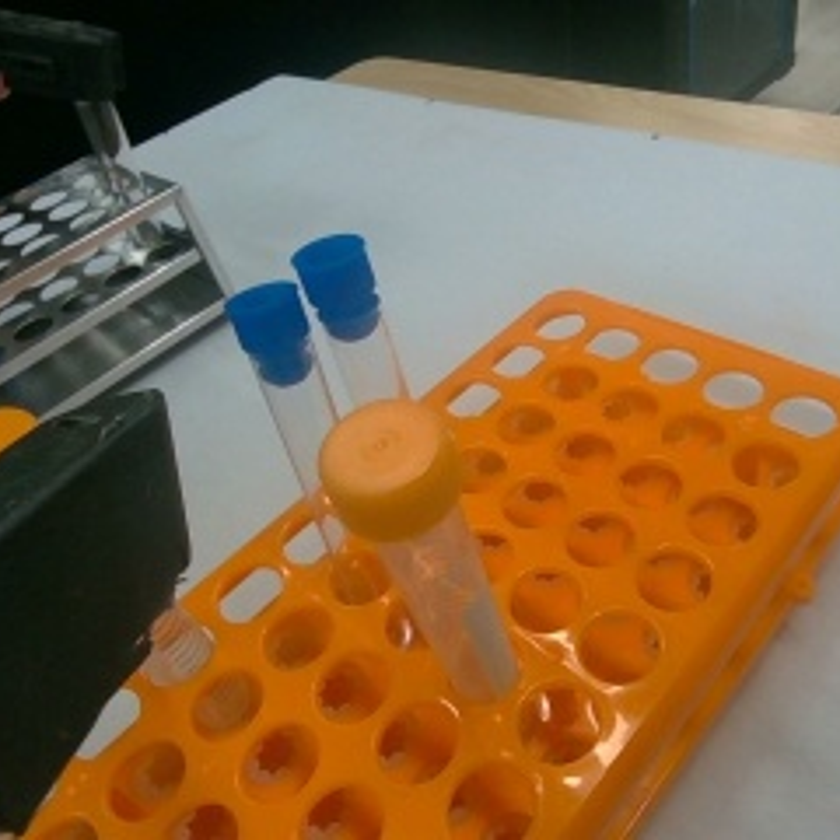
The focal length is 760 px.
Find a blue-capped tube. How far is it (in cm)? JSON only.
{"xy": [264, 309], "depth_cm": 16.0}
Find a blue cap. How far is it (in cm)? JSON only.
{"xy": [330, 260], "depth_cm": 15.9}
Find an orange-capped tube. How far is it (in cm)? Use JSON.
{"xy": [386, 456], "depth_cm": 11.3}
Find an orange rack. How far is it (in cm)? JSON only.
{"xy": [666, 449], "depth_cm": 21.5}
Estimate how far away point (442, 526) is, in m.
0.12
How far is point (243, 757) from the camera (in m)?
0.17
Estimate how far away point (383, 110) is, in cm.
57.9
